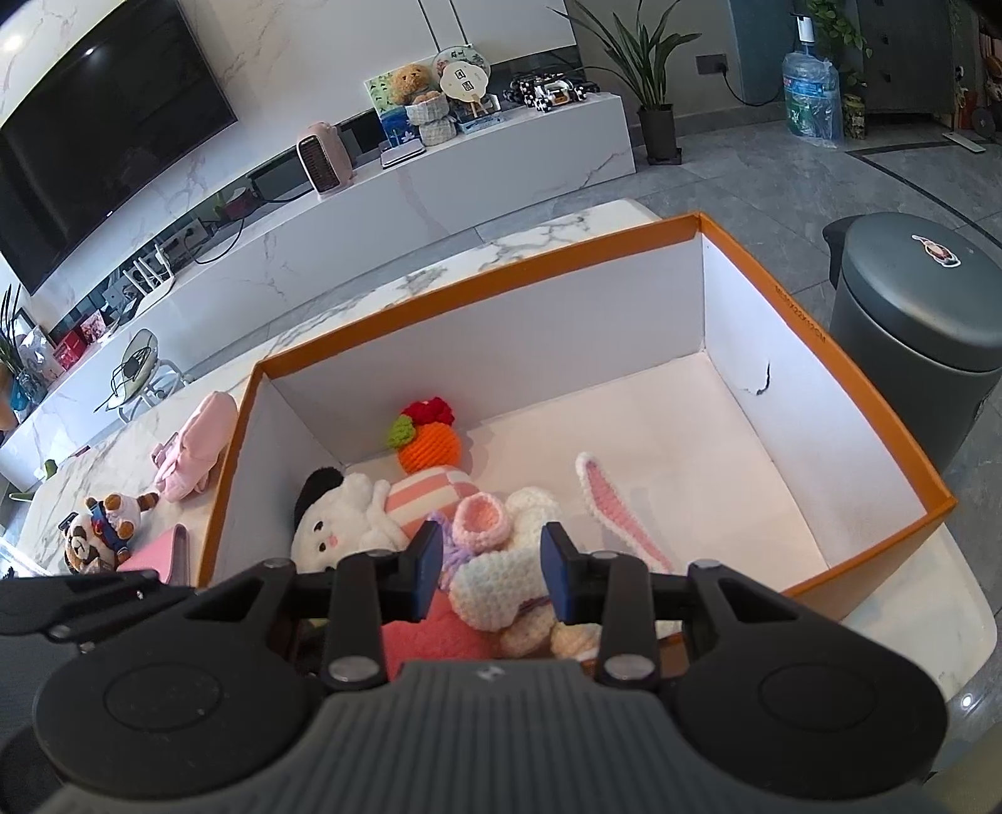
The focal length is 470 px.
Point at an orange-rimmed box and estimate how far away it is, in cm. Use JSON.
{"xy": [652, 349], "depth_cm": 30.9}
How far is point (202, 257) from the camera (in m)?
1.39
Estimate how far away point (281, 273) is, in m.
1.41
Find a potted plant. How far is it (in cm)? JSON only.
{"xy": [642, 52], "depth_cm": 116.0}
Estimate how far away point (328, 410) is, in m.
0.30
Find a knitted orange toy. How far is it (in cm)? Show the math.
Position in the image: (423, 436)
Edge pixels: (389, 446), (454, 430)
Span in the image = √((454 − 389)² + (446 − 430)²) = 67 px
Physical span ≈ 4.2 cm
Depth = focal length × physical span / span in the image = 470 × 4.2 / 67 = 29.5 cm
